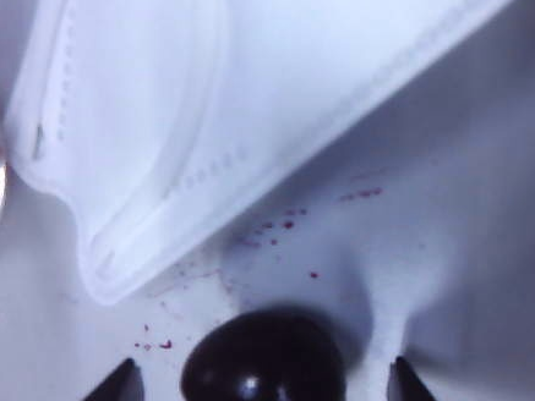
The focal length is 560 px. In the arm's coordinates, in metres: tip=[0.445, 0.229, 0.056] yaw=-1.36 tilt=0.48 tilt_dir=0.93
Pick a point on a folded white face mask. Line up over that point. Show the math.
Folded white face mask: at (323, 25)
Spot straight below the gripper: (273, 351)
Error right in the image: about 0.013 m
Error up in the image: about 0.057 m
Image right, in the arm's axes = (cos(yaw), sin(yaw)) = (cos(-1.36), sin(-1.36)) = (0.209, -0.978)
Image up, in the arm's axes = (-sin(yaw), cos(yaw)) = (0.978, 0.209)
Move = error right * image right + error up * image up = 0.013 * (0.209, -0.978) + 0.057 * (0.978, 0.209) = (0.058, -0.001) m
New position = tip + move = (0.445, 0.229) + (0.058, -0.001) = (0.503, 0.228) m
Length of the move = sqrt(0.058^2 + (-0.001)^2) = 0.058 m
Lined up already (within 0.02 m)? 0.058 >= 0.02, so no
